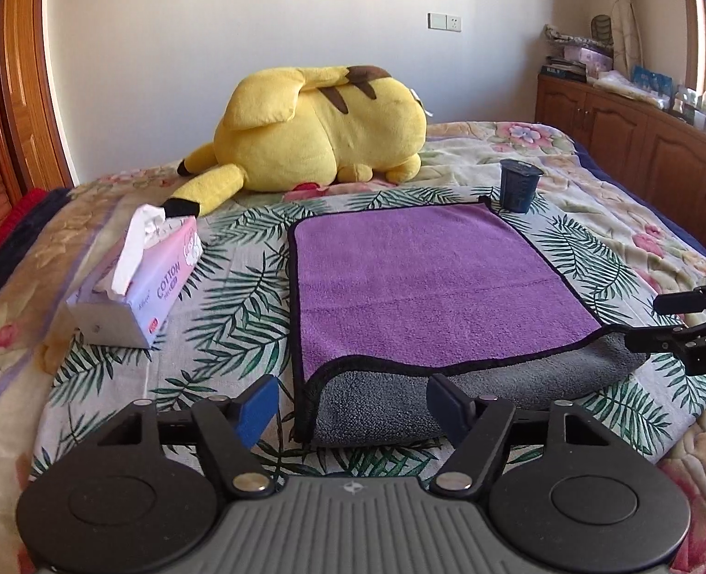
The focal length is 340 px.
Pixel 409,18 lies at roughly 117.3 centimeters from the camera.
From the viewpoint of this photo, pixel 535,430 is 8.2 centimeters away.
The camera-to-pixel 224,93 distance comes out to 125.6 centimeters.
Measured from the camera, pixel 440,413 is 12.0 centimeters away.
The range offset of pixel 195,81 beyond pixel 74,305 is 95.9 centimeters.
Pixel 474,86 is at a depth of 141.1 centimeters.
